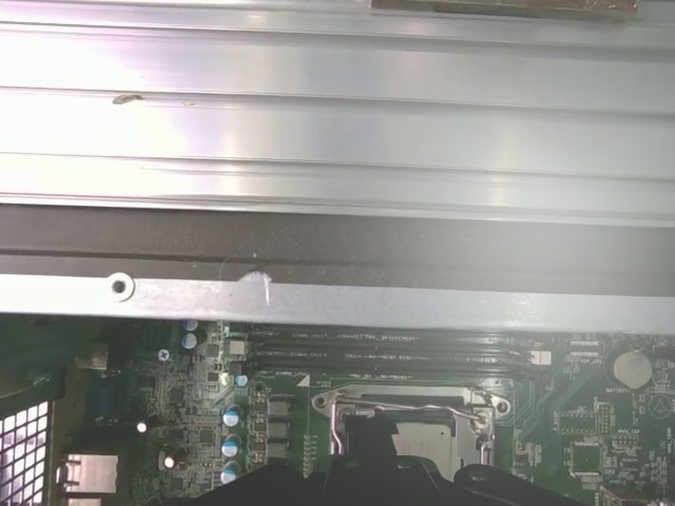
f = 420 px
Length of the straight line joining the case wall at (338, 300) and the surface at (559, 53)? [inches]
~10.6 inches
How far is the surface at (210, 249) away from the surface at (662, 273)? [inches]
It comes to 3.0 inches.
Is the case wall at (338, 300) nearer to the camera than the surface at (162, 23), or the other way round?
The case wall at (338, 300) is nearer.
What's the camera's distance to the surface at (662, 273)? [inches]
2.8 inches.
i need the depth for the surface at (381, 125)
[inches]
Roughly 10.2 inches from the viewpoint.
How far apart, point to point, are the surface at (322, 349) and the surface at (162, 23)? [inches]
About 8.6 inches.
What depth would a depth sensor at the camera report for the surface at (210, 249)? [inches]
I'd say 2.7 inches.
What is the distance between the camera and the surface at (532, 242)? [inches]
Roughly 2.8 inches from the viewpoint.
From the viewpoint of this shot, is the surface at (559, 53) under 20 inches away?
yes
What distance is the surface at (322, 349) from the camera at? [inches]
The depth is 8.5 inches.
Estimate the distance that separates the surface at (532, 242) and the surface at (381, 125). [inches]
8.1 inches or so.
